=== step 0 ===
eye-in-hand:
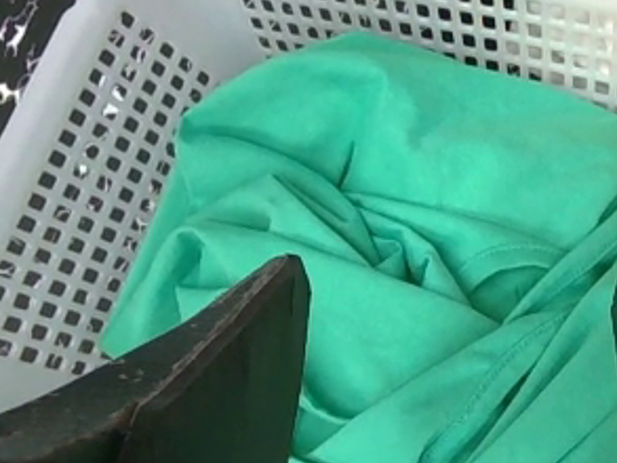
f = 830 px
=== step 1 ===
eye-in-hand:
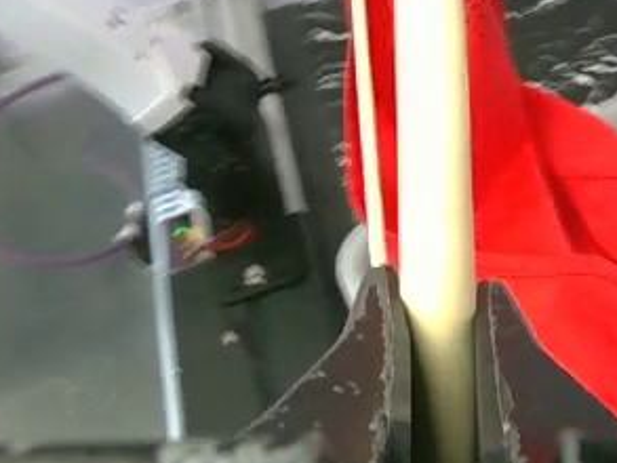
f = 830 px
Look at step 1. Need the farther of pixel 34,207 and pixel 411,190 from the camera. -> pixel 34,207
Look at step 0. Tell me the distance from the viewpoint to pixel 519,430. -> 27.7 centimetres
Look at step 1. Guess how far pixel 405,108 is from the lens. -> 12.9 centimetres
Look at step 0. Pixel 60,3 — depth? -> 53.9 centimetres
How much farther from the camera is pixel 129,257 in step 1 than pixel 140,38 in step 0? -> 32.8 centimetres
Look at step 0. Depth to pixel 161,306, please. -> 38.2 centimetres
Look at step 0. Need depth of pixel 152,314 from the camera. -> 38.4 centimetres
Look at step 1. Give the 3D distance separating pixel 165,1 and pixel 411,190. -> 85.5 centimetres
